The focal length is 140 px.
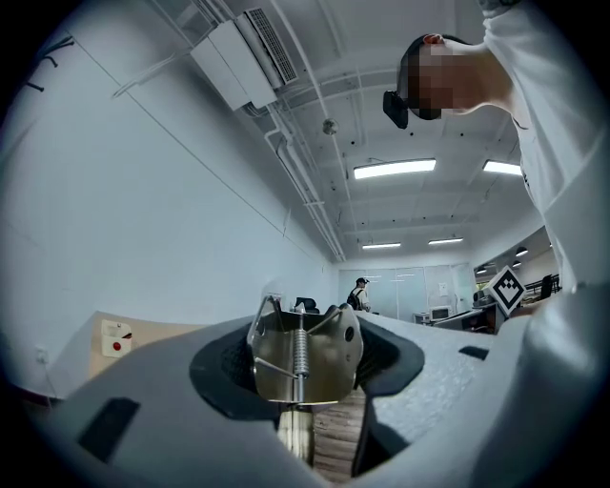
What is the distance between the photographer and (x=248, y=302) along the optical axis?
1599mm

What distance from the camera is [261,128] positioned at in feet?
5.748

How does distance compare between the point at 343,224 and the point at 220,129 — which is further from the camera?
the point at 343,224

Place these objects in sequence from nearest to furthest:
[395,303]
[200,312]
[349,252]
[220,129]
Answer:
1. [200,312]
2. [220,129]
3. [395,303]
4. [349,252]

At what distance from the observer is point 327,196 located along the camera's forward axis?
10.992 ft

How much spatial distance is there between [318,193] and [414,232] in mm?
4233

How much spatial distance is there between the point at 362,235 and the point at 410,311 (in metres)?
3.236

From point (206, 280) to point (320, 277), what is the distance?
3.407 meters

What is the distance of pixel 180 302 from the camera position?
2.922 feet

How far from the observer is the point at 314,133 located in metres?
2.206

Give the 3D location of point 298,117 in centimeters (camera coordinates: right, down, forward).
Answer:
(-12.7, -205.3, 192.6)

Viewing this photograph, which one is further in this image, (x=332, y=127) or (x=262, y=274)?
(x=262, y=274)

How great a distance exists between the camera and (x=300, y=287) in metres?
2.959

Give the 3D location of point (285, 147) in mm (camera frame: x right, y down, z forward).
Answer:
(-277, -1257, 1683)

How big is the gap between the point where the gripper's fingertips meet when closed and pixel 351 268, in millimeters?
5698

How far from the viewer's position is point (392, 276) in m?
4.787

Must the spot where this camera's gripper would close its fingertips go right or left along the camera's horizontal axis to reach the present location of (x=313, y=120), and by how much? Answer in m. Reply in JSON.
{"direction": "right", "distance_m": 0.100}

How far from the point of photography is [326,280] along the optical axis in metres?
4.751

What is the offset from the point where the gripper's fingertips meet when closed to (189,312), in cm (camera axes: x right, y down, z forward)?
(-99.2, 53.0, 83.4)

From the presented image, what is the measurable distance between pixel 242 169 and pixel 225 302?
5.231ft

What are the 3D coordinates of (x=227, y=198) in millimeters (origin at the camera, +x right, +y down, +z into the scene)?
(-868, -484, 1430)

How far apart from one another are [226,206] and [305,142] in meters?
1.515

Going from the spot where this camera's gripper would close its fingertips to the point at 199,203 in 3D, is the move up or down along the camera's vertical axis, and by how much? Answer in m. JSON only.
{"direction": "up", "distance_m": 0.415}

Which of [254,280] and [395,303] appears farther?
[395,303]

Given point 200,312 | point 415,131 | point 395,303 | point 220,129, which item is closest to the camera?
point 200,312

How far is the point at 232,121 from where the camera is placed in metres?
1.418

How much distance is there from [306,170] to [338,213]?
2558 mm
